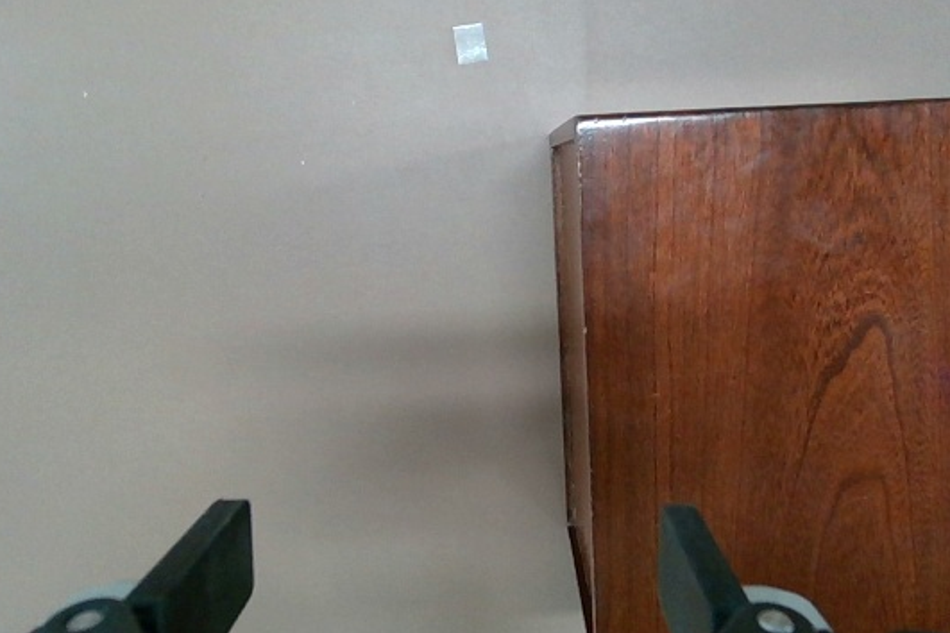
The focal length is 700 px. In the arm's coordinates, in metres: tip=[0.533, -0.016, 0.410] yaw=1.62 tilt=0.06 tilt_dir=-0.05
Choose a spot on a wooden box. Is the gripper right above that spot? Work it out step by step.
Wooden box: at (807, 290)
Where the gripper would land: (492, 257)
Offset right in the picture ≈ 0.172 m
Offset up in the picture ≈ 0.012 m (measured in the arm's xy plane; from this camera angle, the point appears below the landing spot)
Picture right, in the arm's axes = (cos(yaw), sin(yaw)) = (cos(1.62), sin(1.62)) = (-0.049, 0.999)
Picture up, in the arm's axes = (-sin(yaw), cos(yaw)) = (-0.999, -0.049)
Move = offset right · picture right + offset up · picture up = 0.172 · (-0.049, 0.999) + 0.012 · (-0.999, -0.049) = (-0.020, 0.171) m
Goal = tip + move = (0.533, -0.016) + (-0.020, 0.171) = (0.513, 0.155) m
Length of the move = √((-0.020)² + 0.171²) = 0.172 m
Lined up (within 0.02 m)? 0.172 ≥ 0.02, so no
